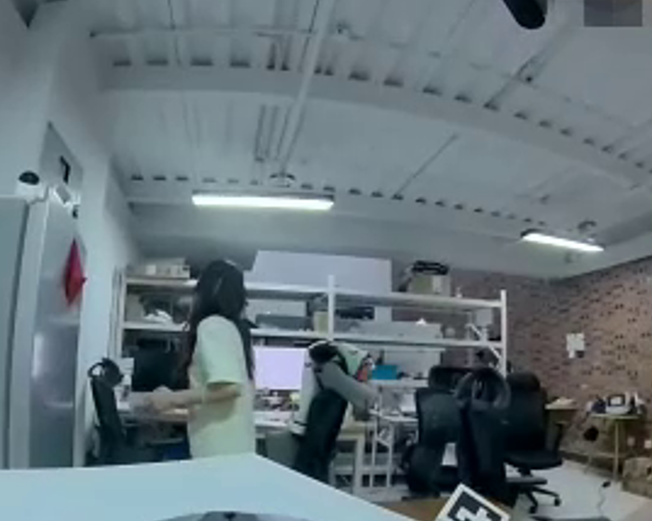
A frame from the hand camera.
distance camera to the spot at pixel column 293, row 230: 3.94 m
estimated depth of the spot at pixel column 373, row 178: 3.70 m
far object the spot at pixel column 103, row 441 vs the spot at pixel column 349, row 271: the spot at pixel column 349, row 271
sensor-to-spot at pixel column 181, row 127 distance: 2.74 m
